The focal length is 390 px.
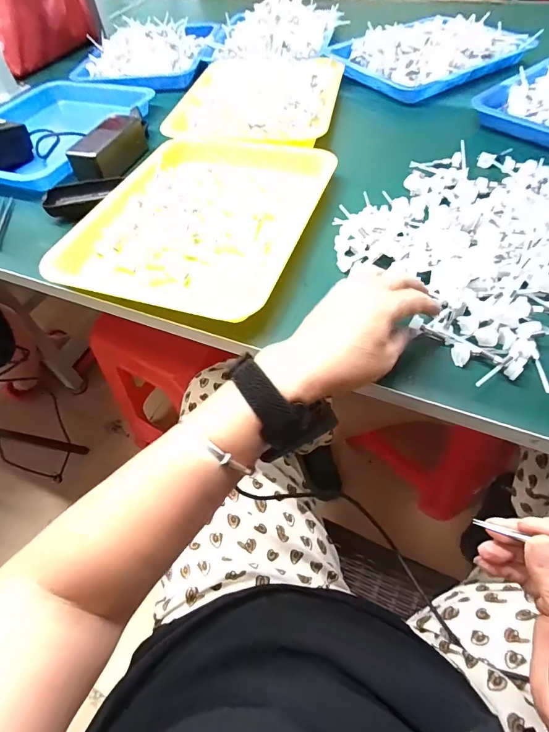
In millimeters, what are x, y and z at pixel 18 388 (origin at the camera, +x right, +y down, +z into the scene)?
(-796, 70, 1217)

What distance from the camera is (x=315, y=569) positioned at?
0.473 meters

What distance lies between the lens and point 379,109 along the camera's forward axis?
0.632 metres

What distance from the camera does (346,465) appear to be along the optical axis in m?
1.056

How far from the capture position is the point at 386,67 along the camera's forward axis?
2.325ft

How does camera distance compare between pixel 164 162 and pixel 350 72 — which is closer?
pixel 164 162

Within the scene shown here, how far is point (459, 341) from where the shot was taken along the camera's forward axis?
0.354 metres

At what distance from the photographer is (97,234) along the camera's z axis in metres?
0.473

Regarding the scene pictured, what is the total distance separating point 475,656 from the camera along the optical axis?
40.3 cm

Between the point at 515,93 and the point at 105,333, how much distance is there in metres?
0.823

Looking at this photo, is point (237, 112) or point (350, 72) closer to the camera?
point (237, 112)

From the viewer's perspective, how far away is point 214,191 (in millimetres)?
524

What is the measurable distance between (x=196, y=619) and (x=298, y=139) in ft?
2.091

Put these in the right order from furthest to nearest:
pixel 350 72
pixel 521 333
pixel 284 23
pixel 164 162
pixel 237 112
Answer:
pixel 284 23 → pixel 350 72 → pixel 237 112 → pixel 164 162 → pixel 521 333

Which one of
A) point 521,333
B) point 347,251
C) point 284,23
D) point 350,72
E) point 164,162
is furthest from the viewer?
point 284,23

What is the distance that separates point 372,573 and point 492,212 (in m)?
0.492

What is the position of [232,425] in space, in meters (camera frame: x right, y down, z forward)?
(-0.027, 0.039, 0.254)

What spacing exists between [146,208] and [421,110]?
0.463 meters

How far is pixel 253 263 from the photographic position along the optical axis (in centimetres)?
44.4

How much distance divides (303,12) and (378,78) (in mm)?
296

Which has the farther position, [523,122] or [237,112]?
[237,112]

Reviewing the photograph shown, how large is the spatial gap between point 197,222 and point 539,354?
388 millimetres

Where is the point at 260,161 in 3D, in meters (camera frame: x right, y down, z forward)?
(-0.020, -0.289, 0.552)
